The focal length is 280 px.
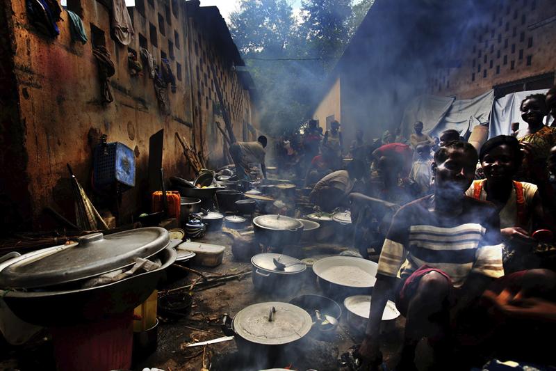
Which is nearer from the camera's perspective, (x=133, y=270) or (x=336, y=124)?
(x=133, y=270)

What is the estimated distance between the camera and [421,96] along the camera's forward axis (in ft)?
38.2

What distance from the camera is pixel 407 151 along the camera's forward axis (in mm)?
5867

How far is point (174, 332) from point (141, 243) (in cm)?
139

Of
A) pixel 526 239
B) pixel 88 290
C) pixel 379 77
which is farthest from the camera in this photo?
pixel 379 77

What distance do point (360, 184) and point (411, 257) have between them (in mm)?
3955

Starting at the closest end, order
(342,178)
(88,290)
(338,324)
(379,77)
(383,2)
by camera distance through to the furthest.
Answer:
(88,290) < (338,324) < (342,178) < (383,2) < (379,77)

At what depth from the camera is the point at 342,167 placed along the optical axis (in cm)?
1022

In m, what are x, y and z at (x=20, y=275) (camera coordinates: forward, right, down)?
(1.65, -1.52, 0.53)

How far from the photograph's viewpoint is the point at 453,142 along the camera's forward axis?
222cm

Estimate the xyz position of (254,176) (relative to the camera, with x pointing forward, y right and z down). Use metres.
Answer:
(11.96, -1.00, -0.39)

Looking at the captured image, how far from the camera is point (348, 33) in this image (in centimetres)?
3531

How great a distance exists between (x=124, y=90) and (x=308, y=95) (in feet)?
93.1

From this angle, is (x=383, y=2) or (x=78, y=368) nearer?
(x=78, y=368)

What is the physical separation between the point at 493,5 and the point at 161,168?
32.8 ft

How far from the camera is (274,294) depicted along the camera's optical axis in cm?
384

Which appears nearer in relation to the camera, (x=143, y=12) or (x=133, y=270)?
(x=133, y=270)

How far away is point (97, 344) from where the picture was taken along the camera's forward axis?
75.9 inches

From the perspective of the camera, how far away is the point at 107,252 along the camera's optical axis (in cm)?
199

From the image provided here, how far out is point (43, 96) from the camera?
3414 millimetres

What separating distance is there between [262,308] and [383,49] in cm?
1462

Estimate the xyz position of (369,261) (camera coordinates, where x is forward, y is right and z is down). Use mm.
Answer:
(4012, 1311, 1087)

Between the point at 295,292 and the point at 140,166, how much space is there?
432 centimetres
